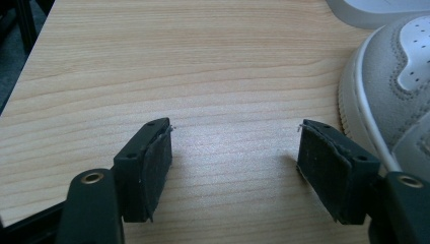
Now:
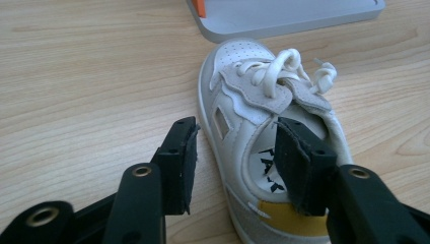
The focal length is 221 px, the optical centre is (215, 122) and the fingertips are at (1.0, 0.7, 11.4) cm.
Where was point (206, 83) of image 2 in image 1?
[383, 78]
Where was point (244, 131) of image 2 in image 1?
out of view
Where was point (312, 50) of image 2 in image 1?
out of view
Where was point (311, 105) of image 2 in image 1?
out of view
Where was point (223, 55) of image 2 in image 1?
[417, 36]
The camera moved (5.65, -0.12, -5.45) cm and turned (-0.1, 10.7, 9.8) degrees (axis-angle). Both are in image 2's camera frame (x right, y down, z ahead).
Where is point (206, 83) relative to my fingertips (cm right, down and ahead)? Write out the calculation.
Match in image 1: (383, 78)
Lens distortion: small
Corrected for the turn = (383, 78) rotated by (0.1, -10.7, -9.8) degrees = (317, 61)
Disparity in x = 317 − 206 = 111 px
Pixels from centre = 317 − 215 = 102 px
Depth = (focal length × move right − pixels from centre × move ahead) / disparity = (221 × 5.65 − 102 × (-5.45)) / 111 = (1248.65 − (-555.9)) / 111 = 1804.55 / 111 = 16.3 cm
Right of the camera = (x − centre x) × depth / focal length = (206 − 215) × 16.3 / 221 = -0.7 cm
Down from the camera = (y − centre y) × depth / focal length = (83 − 122) × 16.3 / 221 = -2.9 cm
From the fingertips = (right, down, depth) − fingertips = (-0.7, -2.9, 16.3) − (1.0, 0.7, 11.4) = (-1.7, -3.6, 4.9) cm
Is that point where the fingertips would close? no
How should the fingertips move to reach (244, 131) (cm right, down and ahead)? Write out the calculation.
Match in image 1: out of view, so can't triangulate
Depth by eye ≈ 9.8 cm
Right of the camera = (x − centre x) × depth / focal length = (244 − 215) × 9.8 / 221 = 1.3 cm
Down from the camera = (y − centre y) × depth / focal length = (131 − 122) × 9.8 / 221 = 0.4 cm
From the fingertips = (right, down, depth) − fingertips = (1.3, 0.4, 9.8) − (1.0, 0.7, 11.4) = (0.3, -0.3, -1.6) cm
Is that point where the fingertips would close? yes
